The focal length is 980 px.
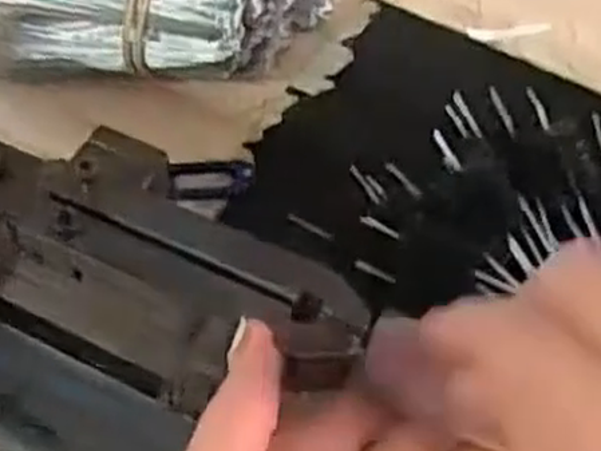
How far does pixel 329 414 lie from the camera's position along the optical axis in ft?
0.987

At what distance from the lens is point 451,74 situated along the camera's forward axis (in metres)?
0.544

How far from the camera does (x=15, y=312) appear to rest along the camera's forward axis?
1.381 feet

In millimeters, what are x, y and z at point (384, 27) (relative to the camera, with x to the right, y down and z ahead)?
(48, -114, 573)

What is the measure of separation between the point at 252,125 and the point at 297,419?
0.269 metres

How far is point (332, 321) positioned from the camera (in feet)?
1.006

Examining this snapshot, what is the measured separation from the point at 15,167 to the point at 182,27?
0.203 m

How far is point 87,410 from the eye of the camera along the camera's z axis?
405 mm

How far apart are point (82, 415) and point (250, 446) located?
0.166 metres

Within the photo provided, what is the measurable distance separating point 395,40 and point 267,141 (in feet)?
0.334

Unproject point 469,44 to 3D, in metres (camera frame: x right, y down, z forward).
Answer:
(0.094, -0.102, 0.564)

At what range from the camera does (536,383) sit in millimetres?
251

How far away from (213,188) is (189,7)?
3.74 inches

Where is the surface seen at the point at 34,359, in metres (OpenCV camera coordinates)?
(-0.112, 0.056, 0.404)

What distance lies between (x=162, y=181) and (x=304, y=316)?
69mm

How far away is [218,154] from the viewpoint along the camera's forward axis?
1.711ft

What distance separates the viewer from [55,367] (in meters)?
0.403

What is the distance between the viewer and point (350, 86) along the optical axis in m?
0.550
